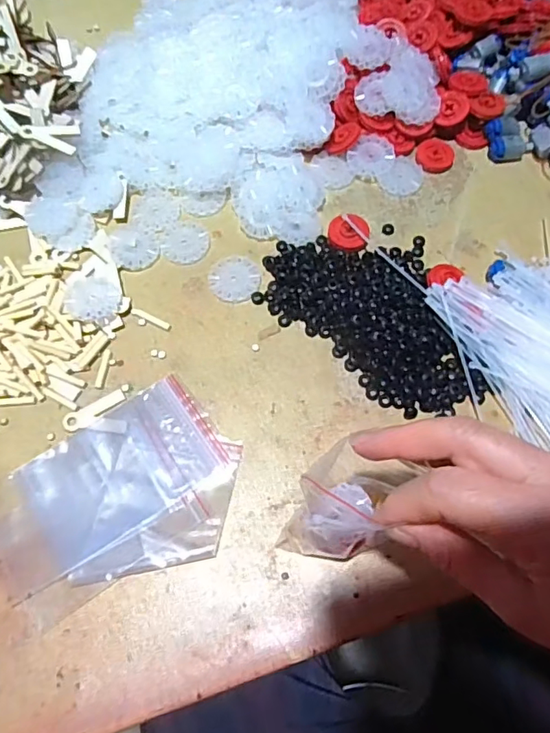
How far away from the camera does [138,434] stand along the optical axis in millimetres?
360

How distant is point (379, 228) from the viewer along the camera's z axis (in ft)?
1.382

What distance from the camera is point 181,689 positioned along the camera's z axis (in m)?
0.301

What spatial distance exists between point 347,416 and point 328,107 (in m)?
0.263

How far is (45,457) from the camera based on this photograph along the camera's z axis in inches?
14.08

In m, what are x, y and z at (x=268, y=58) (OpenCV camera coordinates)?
(-0.005, -0.258, 0.429)

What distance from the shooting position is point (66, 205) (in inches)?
16.49

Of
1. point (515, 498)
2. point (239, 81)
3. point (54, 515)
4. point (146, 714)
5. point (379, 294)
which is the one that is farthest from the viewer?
point (239, 81)

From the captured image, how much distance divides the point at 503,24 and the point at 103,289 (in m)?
0.427

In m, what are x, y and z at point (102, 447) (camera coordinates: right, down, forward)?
(-0.118, 0.055, 0.357)

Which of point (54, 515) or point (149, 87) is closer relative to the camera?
point (54, 515)

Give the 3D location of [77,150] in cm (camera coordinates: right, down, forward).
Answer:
(-16.4, -18.0, 42.9)

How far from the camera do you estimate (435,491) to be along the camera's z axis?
0.210 metres

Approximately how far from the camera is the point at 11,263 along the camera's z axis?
1.351 ft

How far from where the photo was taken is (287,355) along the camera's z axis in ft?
1.255

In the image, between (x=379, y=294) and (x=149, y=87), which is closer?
(x=379, y=294)

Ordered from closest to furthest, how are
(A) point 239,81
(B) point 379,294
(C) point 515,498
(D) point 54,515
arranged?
(C) point 515,498 → (D) point 54,515 → (B) point 379,294 → (A) point 239,81

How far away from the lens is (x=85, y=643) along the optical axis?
0.314m

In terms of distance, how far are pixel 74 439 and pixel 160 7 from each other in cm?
42.6

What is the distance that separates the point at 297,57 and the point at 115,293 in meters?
0.249

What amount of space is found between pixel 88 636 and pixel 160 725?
11.8cm

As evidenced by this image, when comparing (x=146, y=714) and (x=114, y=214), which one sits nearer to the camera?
(x=146, y=714)

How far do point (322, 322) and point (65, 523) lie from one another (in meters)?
0.221
